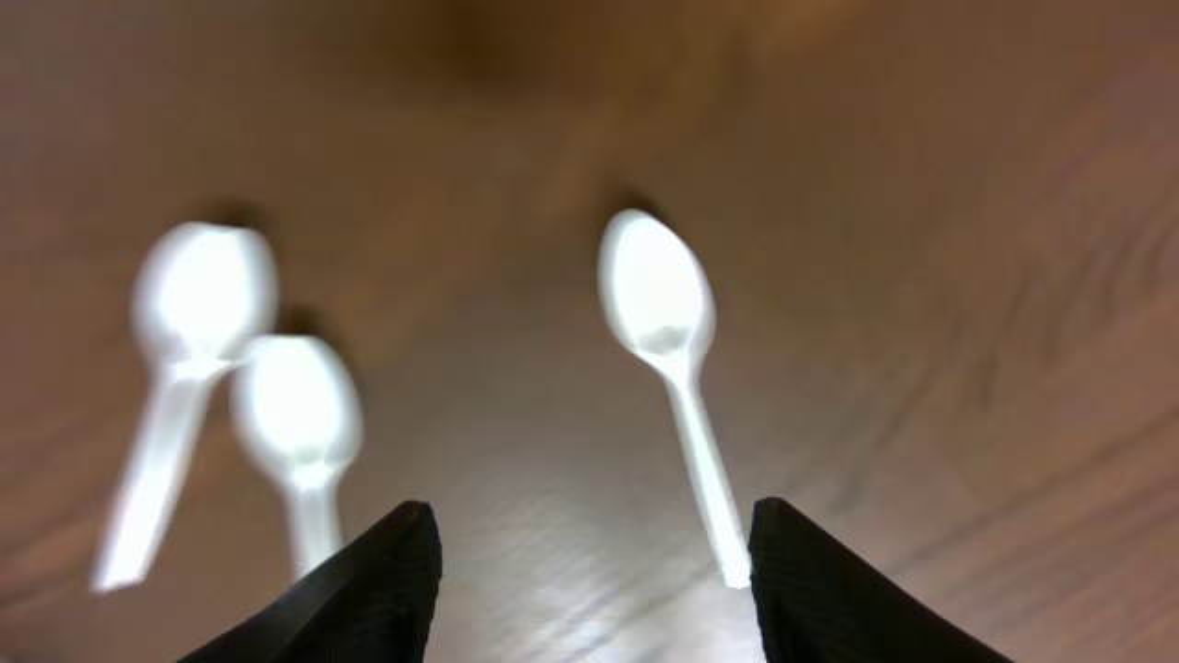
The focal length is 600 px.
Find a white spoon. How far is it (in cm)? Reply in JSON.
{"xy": [297, 407], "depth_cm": 25.3}
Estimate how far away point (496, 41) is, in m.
0.241
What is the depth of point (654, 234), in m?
0.248
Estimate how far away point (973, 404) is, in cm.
26.1
